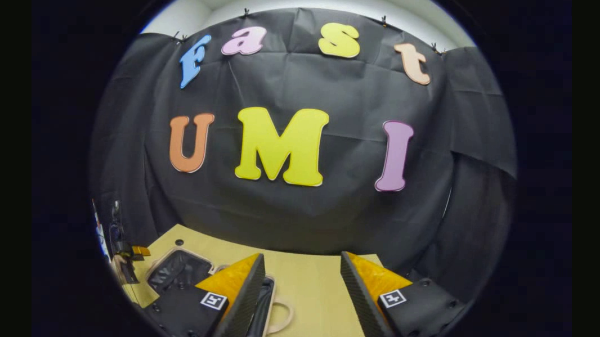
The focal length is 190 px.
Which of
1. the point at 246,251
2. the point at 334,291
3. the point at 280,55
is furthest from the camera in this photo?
the point at 246,251

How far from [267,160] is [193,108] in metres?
0.490

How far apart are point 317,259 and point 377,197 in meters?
0.411

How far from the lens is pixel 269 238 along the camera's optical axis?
711 millimetres

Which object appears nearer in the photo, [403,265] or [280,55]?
[280,55]

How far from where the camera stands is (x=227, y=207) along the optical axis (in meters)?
0.708

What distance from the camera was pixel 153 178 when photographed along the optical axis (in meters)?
0.751

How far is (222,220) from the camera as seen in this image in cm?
72.8

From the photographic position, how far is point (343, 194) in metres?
0.646

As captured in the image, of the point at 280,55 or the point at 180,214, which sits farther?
the point at 180,214

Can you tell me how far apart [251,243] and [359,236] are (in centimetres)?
50.1

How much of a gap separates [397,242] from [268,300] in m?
0.676

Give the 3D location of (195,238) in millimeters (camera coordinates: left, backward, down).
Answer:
(533, -702, 395)

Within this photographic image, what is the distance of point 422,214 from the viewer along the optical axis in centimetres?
69.5

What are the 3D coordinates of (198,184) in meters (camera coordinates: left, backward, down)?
(0.479, -0.726, 0.082)

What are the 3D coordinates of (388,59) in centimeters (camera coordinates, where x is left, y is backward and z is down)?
(-41.0, -59.3, -59.5)

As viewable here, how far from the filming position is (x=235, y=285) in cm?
8.5

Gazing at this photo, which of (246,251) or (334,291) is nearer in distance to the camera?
(334,291)

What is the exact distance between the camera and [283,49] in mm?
600

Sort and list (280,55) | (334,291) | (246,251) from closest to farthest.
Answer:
(334,291) → (280,55) → (246,251)

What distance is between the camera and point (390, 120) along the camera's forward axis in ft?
2.020

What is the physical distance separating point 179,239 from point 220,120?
2.258 feet

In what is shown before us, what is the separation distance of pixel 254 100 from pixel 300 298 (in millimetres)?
847
